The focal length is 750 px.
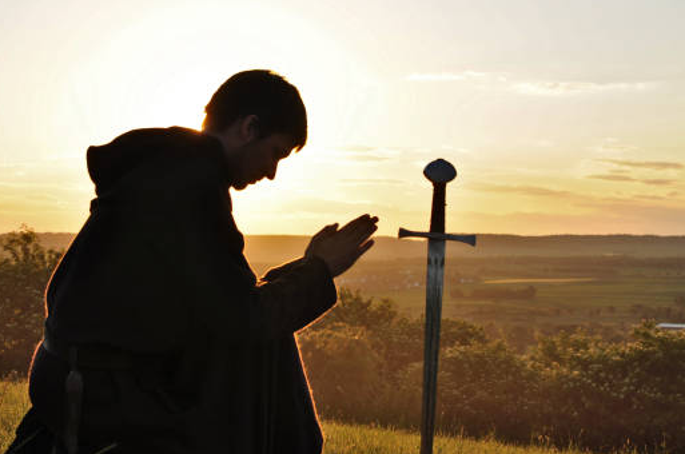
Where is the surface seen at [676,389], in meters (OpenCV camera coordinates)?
(7.75, 3.77, 17.83)

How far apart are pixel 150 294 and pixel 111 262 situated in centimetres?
20

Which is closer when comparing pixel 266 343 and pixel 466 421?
pixel 266 343

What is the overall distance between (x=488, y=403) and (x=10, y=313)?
14.4 m

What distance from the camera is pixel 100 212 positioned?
2.80m

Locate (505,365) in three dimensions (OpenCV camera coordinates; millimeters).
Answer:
(4033, 3424, 18850)

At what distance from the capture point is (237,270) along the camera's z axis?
2.67m

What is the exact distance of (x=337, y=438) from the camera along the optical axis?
8009 millimetres

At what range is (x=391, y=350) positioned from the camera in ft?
70.5

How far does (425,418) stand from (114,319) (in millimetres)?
1985

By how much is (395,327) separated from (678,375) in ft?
24.9

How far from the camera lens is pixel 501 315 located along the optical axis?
7676cm

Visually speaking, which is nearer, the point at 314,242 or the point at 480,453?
the point at 314,242

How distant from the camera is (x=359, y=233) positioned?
10.1ft

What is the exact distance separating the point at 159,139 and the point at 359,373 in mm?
16374

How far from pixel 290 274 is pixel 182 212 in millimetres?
527

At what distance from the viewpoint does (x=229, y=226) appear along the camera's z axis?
2716 millimetres

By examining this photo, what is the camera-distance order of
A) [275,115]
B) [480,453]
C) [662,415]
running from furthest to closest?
[662,415] → [480,453] → [275,115]

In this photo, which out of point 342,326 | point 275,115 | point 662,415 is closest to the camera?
point 275,115

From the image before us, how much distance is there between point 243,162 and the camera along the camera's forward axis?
2.90 meters

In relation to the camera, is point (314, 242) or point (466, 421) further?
point (466, 421)

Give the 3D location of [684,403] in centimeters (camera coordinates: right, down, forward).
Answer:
(780, 404, 1752)

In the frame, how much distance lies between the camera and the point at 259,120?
113 inches
